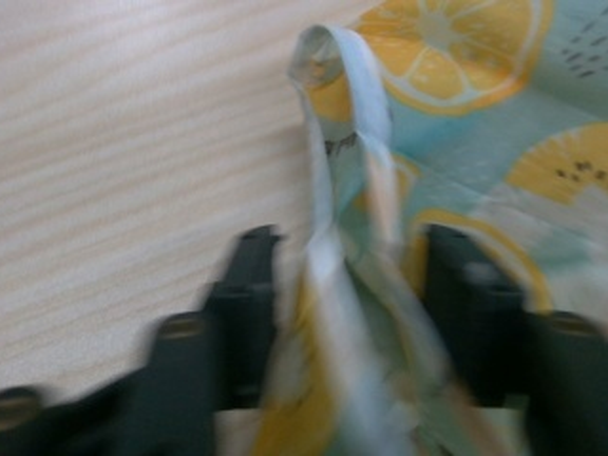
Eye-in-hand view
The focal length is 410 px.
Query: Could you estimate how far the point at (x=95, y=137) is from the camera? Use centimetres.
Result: 14.6 centimetres.
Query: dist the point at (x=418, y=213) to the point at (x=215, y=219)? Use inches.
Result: 2.6 inches.
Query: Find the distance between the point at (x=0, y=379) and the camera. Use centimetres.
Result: 11.5 centimetres.
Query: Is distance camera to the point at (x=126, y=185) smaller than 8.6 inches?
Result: Yes.
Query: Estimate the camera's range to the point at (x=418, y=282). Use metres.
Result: 0.095 metres.
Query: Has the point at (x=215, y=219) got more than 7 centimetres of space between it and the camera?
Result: Yes.
